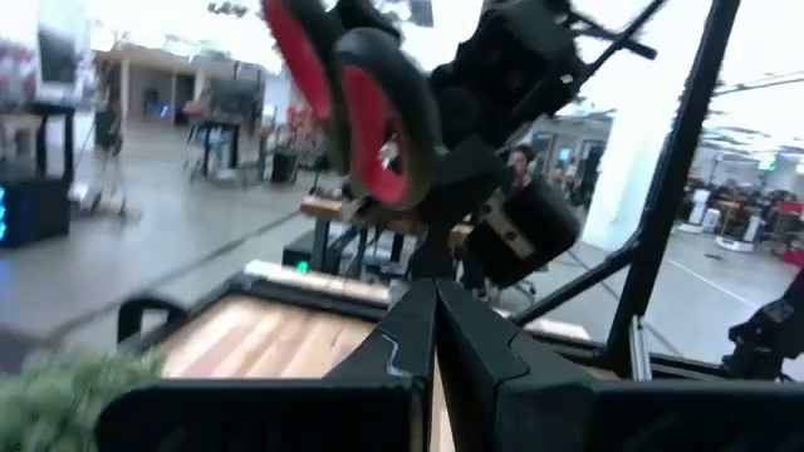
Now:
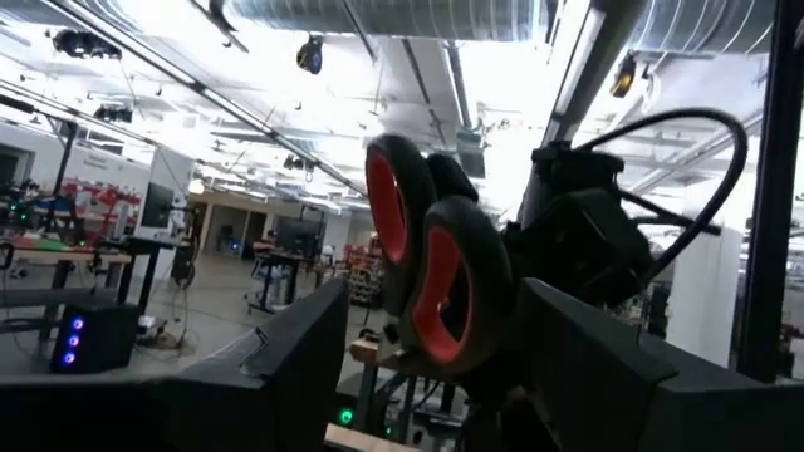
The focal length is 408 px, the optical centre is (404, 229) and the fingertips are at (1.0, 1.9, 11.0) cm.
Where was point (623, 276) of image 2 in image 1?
[557, 87]
